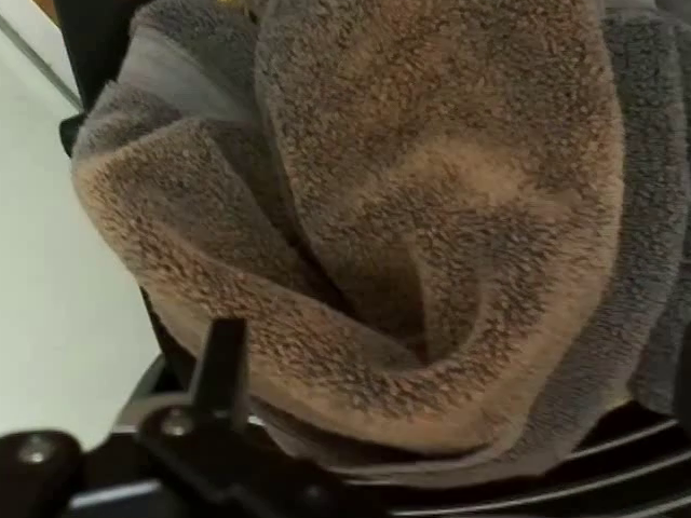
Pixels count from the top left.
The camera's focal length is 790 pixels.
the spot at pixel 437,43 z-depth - 32.6 centimetres.
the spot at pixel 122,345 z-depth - 112.6 centimetres.
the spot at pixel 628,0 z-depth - 33.5 centimetres.
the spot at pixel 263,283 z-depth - 32.2 centimetres.
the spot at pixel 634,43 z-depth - 32.9 centimetres.
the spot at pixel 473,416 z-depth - 28.2 centimetres.
